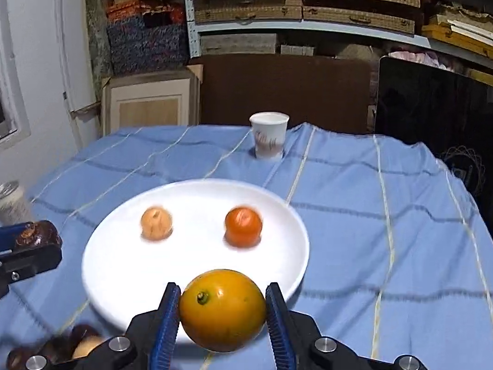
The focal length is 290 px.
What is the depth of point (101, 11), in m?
1.295
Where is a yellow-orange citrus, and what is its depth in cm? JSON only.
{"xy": [223, 309], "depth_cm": 10.4}
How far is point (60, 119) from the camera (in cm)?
134.4
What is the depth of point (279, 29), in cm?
115.0
